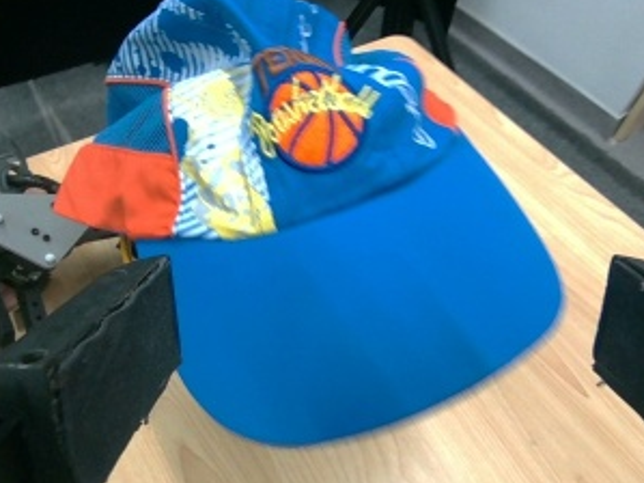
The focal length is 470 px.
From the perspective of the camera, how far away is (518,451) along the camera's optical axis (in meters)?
0.336

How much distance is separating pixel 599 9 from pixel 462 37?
1.764ft

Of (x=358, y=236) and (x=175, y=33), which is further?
(x=175, y=33)

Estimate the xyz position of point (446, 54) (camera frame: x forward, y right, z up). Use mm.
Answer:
(1402, 380, 566)

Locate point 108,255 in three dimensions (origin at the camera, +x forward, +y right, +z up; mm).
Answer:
(427, -189, -13)

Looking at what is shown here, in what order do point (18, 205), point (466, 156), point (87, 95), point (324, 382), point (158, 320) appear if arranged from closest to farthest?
1. point (158, 320)
2. point (324, 382)
3. point (466, 156)
4. point (18, 205)
5. point (87, 95)

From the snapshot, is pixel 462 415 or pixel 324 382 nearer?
pixel 324 382

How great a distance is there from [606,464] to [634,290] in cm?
33.4

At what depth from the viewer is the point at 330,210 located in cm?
16.0

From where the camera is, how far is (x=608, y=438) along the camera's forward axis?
34.1 centimetres

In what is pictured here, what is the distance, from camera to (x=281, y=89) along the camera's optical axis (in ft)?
0.496

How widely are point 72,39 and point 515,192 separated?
4.368 feet

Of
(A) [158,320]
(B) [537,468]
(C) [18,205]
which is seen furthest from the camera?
(B) [537,468]

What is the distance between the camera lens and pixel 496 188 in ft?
0.585

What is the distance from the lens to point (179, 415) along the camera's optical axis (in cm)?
35.0

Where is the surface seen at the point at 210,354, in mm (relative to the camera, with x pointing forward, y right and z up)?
(160, -37, -38)

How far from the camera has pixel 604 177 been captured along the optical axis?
1.324m

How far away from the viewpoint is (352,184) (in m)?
0.158

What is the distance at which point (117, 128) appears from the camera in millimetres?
214

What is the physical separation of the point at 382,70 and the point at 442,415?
0.888ft

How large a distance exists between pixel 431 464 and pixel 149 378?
0.303 m

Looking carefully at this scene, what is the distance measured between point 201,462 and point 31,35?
1.345 metres

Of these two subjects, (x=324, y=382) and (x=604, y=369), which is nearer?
(x=604, y=369)
